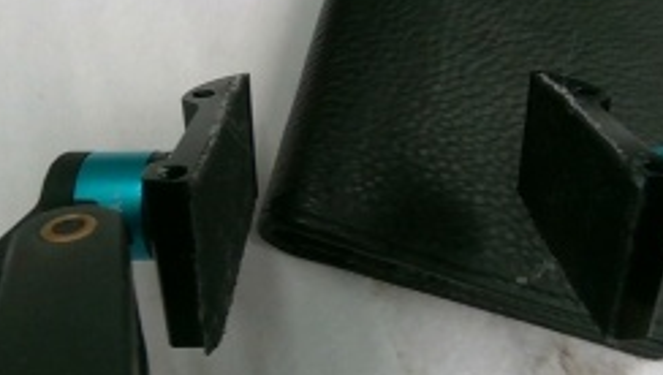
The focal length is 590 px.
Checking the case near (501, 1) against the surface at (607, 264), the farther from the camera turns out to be the case near (501, 1).
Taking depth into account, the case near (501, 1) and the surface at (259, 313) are 3.6 in apart.
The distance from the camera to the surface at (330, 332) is 4.5 in.
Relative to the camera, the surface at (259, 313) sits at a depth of 4.5 in.
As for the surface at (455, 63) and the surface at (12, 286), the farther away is the surface at (455, 63).
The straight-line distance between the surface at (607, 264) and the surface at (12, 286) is 2.8 in.
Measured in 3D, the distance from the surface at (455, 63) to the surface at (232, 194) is 2.6 in.
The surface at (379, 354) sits 4.6 in from the camera.
